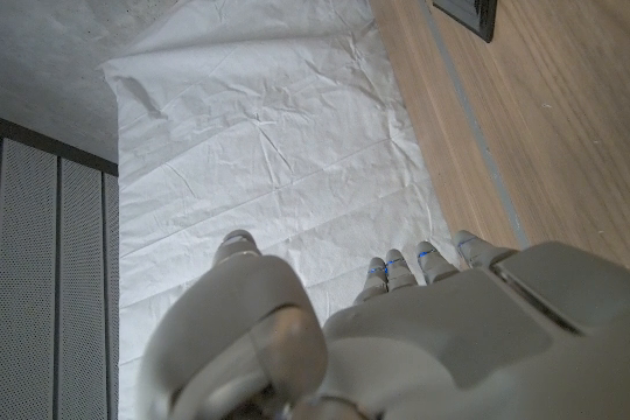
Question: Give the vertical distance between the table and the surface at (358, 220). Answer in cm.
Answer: 17 cm

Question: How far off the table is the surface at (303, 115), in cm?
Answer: 23 cm

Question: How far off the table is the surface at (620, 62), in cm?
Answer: 0 cm

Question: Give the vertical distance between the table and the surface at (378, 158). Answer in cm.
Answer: 9 cm

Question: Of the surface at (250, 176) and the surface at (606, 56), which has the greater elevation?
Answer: the surface at (250, 176)

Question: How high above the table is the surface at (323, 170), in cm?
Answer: 22 cm

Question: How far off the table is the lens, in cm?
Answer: 13 cm

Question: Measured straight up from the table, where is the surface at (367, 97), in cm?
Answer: 8 cm

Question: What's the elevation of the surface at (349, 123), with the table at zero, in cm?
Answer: 13 cm

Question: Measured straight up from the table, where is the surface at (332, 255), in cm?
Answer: 24 cm

